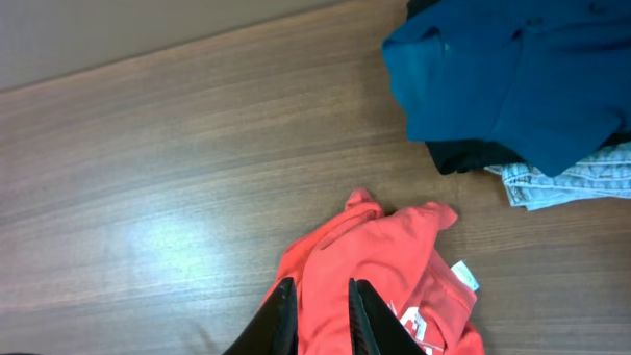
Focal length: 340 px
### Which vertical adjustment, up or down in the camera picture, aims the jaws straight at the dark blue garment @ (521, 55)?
up

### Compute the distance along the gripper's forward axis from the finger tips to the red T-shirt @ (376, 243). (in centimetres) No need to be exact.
20

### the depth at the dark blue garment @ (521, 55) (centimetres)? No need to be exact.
33

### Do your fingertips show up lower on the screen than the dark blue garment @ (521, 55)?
yes

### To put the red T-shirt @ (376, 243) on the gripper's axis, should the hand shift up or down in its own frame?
down

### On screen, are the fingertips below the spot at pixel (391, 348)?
no

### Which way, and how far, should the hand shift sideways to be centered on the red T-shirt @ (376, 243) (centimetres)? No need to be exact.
right 4

